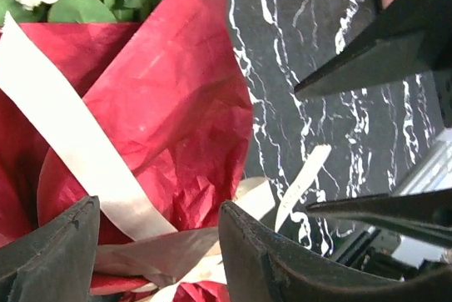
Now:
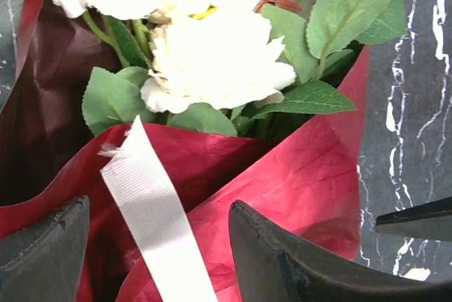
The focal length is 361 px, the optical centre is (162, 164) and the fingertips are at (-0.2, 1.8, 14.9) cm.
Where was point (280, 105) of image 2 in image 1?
out of view
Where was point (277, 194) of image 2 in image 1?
[162, 63]
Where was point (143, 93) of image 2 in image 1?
out of view
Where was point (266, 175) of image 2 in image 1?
[147, 46]
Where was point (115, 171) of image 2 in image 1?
out of view
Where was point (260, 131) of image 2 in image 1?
[141, 17]
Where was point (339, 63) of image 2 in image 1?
out of view
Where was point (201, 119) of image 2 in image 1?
[76, 8]
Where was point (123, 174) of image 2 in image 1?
[9, 69]
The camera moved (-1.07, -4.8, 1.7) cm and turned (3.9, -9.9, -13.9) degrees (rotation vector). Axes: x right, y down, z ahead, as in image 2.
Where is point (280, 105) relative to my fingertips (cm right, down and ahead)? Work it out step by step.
Match in image 1: out of view, so can't triangulate
Depth ≈ 16.3 cm
Right of the camera = (x - centre x) · depth / focal length = (280 - 162) · 16.3 / 361 = 5.3 cm
Down from the camera = (y - centre y) · depth / focal length = (105 - 164) · 16.3 / 361 = -2.7 cm
Offset = (right, down, depth) - fingertips = (5.3, -2.7, 16.3) - (-0.2, 1.8, 14.9) = (5.5, -4.5, 1.4) cm
Between the fingers? no
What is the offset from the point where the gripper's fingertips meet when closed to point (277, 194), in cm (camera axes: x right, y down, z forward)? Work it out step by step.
Match in image 1: (162, 63)
Lens distortion: small
Corrected for the turn = (162, 63) rotated by (-3.9, 9.9, 13.9) degrees = (246, 98)
Shift in y = 98 - 194 = -96 px
Pixels from centre = 98 - 164 = -66 px
Depth = (focal length · move down - pixels from centre · move ahead) / shift = (361 · (-4.8) - (-66) · 1.7) / (-96) = (-1732.8 - (-112.2)) / (-96) = -1620.6 / (-96) = 16.9 cm
Right of the camera = (x - centre x) · depth / focal length = (277 - 162) · 16.9 / 361 = 5.4 cm
Down from the camera = (y - centre y) · depth / focal length = (194 - 164) · 16.9 / 361 = 1.4 cm
Offset = (right, down, depth) - fingertips = (5.4, 1.4, 16.9) - (-0.2, 1.8, 14.9) = (5.6, -0.4, 2.0) cm
Between the fingers? no
